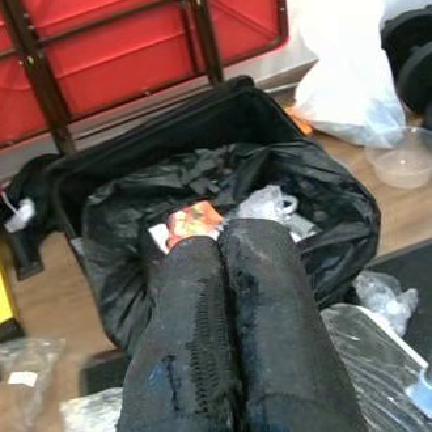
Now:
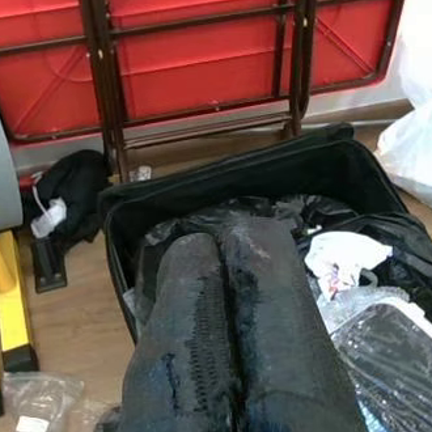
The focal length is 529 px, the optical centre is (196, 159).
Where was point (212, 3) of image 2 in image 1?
[119, 1]
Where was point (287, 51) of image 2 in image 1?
[194, 31]
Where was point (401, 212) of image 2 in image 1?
[299, 137]
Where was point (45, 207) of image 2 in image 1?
[15, 208]
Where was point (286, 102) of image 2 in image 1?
[205, 77]
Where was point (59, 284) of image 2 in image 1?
[37, 270]
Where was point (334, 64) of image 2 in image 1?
[241, 36]
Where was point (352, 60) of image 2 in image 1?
[256, 30]
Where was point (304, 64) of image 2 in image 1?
[208, 38]
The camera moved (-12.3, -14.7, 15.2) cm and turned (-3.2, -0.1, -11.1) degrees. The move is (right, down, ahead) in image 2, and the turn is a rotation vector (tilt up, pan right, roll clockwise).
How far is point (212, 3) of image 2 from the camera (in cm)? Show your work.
Match in image 1: (119, 1)
Lens distortion: small
With the camera's turn undone = (119, 1) rotated by (3.2, 0.1, 11.1) degrees = (154, -44)
Shift in x = 154 − 212 = -58 px
Pixels from centre = 154 − 196 = -42 px
Depth = (focal length × move right − pixels from centre × move ahead) ÷ shift = (529 × (-12.3) − (-42) × 15.2) ÷ (-58) = (-6506.7 − (-638.4)) ÷ (-58) = -5868.3 ÷ (-58) = 101.2 cm
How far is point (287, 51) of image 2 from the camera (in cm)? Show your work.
Match in image 1: (194, 31)
Lens distortion: small
With the camera's turn undone = (194, 31) rotated by (3.2, 0.1, 11.1) degrees = (223, 2)
Shift in x = 223 − 287 = -64 px
Pixels from centre = 223 − 196 = 27 px
Depth = (focal length × move right − pixels from centre × move ahead) ÷ shift = (529 × (-12.3) − 27 × 15.2) ÷ (-64) = (-6506.7 − 410.4) ÷ (-64) = -6917.1 ÷ (-64) = 108.1 cm
